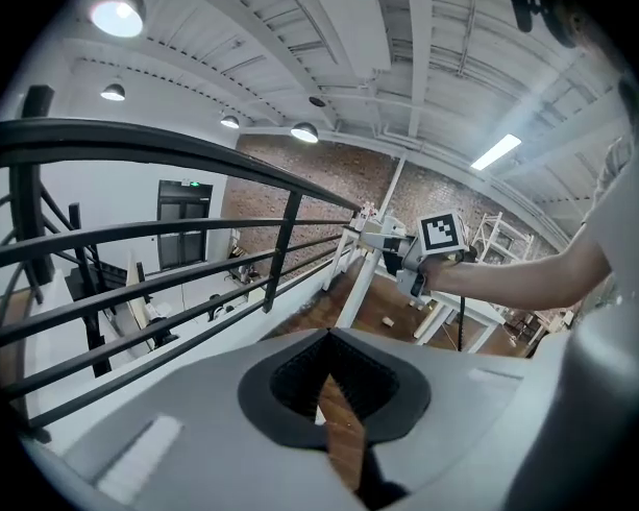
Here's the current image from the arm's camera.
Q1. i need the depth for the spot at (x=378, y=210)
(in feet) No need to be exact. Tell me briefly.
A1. Roughly 11 feet.

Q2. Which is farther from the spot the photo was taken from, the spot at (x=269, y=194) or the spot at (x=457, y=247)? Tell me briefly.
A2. I think the spot at (x=269, y=194).

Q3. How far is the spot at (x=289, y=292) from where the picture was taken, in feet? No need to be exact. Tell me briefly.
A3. 4 feet from the camera.

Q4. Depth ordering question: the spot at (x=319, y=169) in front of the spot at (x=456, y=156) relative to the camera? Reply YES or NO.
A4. NO

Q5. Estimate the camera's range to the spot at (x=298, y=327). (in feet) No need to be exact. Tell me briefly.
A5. Maybe 4 feet.

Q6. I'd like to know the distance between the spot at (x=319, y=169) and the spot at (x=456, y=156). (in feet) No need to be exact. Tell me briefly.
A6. 10 feet

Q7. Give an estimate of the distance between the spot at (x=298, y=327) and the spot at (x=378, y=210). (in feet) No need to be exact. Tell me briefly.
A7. It comes to 10 feet.

